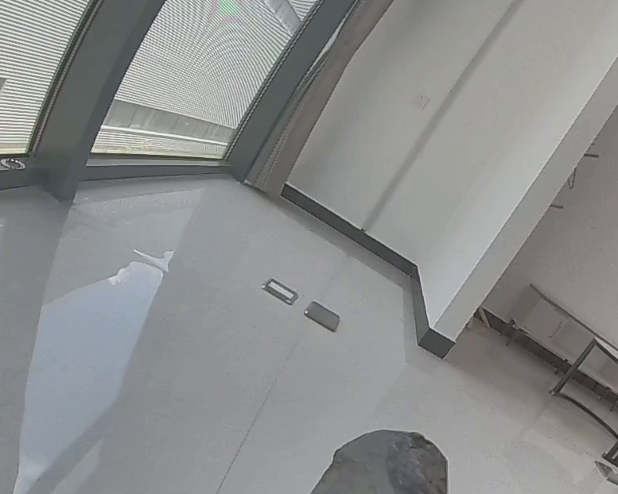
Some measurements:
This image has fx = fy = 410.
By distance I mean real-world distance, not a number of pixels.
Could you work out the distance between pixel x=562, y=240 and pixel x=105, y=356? 2.75 m
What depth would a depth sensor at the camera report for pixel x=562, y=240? 2.48 m
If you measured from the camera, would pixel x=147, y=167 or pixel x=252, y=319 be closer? pixel x=252, y=319
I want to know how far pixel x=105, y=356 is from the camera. 0.74 m
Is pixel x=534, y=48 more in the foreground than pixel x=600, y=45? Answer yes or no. no
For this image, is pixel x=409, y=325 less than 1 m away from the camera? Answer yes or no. no
